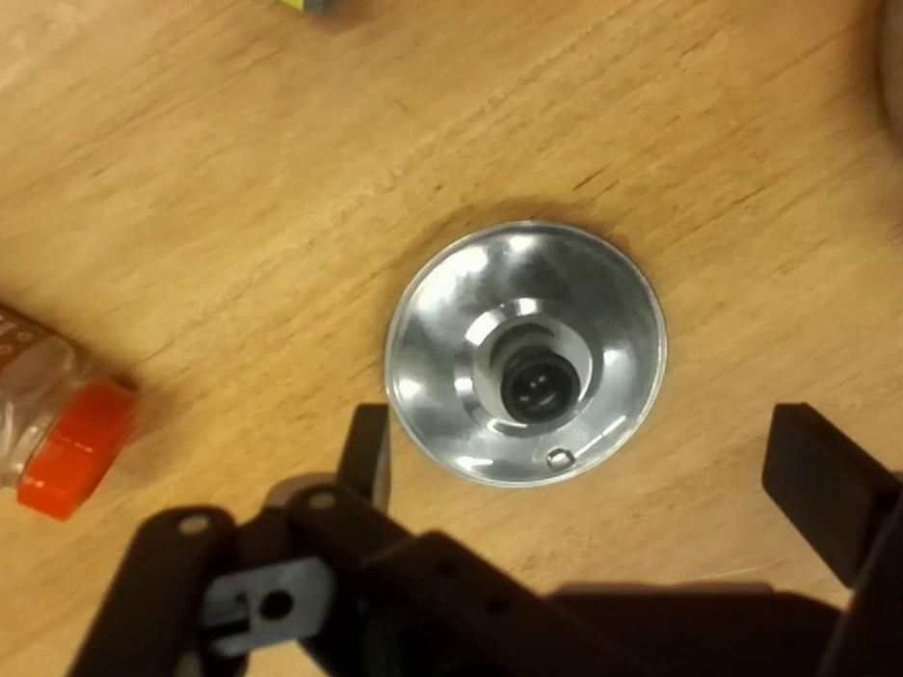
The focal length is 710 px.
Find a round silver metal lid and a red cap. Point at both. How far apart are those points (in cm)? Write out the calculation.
Round silver metal lid: pixel (525, 340), depth ≈ 22.4 cm
Red cap: pixel (84, 442), depth ≈ 20.4 cm
Gap in the image plane ≈ 13.3 cm
Depth gap = 22.4 - 20.4 = 2.0 cm
Distance = √(gap in the image plane² + depth gap²) = √(13.3² + 2.0²) = 13.4 cm
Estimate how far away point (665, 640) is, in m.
0.086
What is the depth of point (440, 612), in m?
0.082
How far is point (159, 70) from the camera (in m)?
0.206
